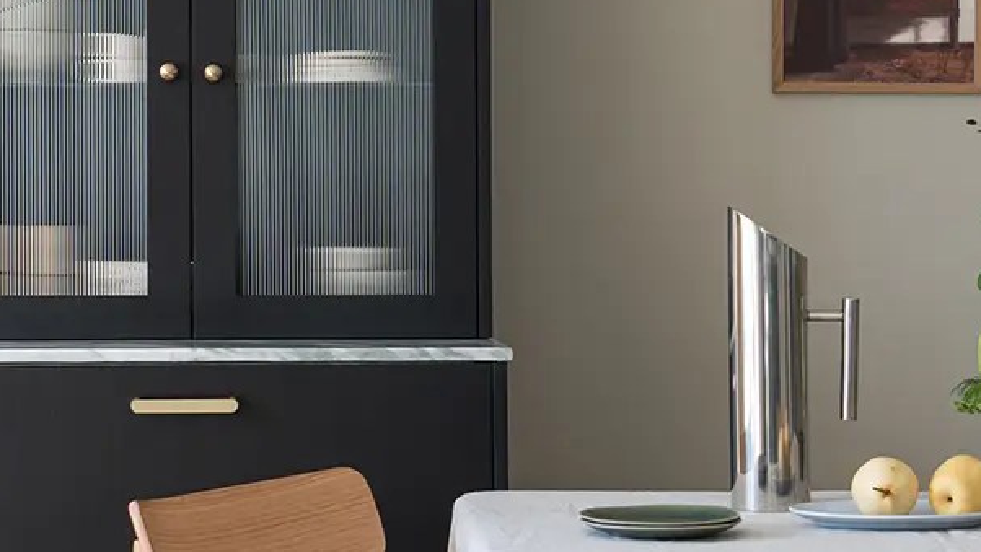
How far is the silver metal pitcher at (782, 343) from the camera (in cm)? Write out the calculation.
Edges: (742, 212), (742, 512)
Real size ≈ 32.7 cm
Size in pixels = 512 - 212 = 300 px
Focal length ≈ 2120 px
Distance = focal length × real size / size in pixels = 2120 × 32.7 / 300 = 231.1 cm
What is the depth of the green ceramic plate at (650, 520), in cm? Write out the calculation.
Edges: (582, 522), (740, 522)
Real size ≈ 15.6 cm
Size in pixels = 740 - 582 = 158 px
Distance = focal length × real size / size in pixels = 2120 × 15.6 / 158 = 209.3 cm
